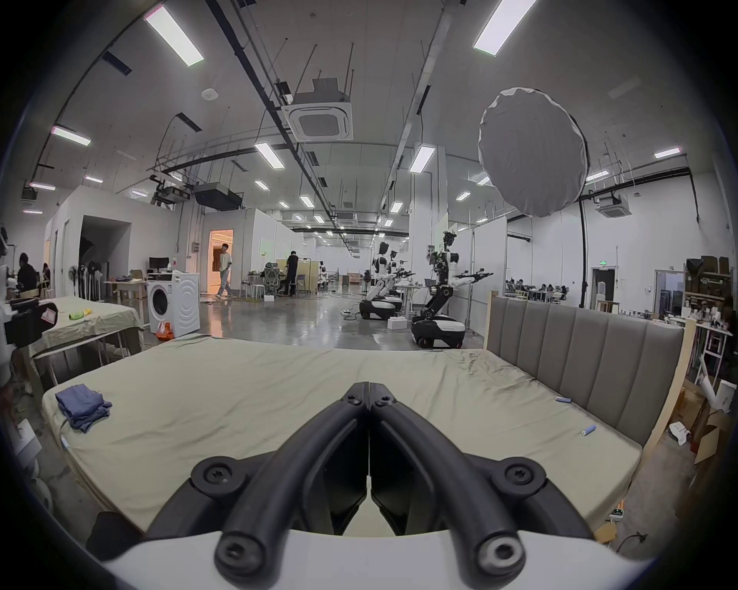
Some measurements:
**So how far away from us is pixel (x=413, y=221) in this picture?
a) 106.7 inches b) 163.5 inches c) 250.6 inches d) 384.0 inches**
c)

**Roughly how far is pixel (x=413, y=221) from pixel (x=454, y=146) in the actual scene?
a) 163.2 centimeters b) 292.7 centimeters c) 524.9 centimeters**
b)

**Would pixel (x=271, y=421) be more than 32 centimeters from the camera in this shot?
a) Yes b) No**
a)

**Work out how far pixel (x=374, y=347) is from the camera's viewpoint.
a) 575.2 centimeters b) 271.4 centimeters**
b)

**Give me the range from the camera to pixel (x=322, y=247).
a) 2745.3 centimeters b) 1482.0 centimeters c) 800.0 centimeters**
c)

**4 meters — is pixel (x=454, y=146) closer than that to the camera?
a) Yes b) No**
b)

